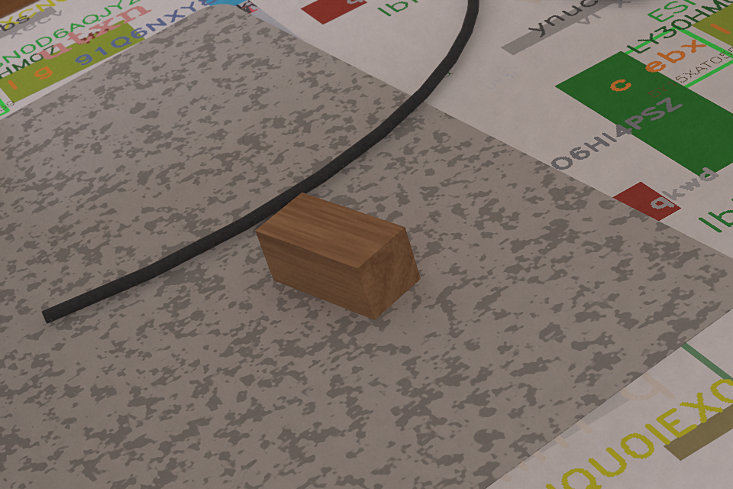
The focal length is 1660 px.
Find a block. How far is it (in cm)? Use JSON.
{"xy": [339, 254], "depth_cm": 57.1}
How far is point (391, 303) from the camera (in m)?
0.579
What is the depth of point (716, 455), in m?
0.483
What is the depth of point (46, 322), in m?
0.623
